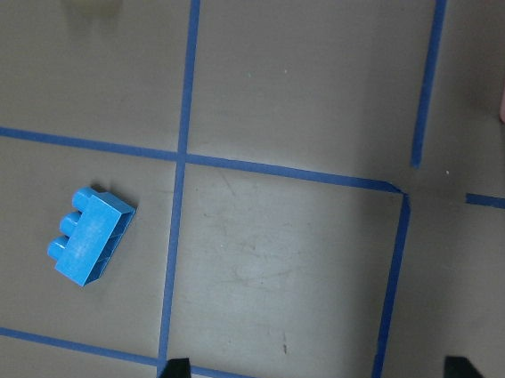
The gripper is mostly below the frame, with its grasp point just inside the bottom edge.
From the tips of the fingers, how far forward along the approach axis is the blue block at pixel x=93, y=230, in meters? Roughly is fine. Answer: Roughly 0.27 meters ahead of the tips.
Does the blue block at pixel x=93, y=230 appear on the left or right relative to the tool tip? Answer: Left!
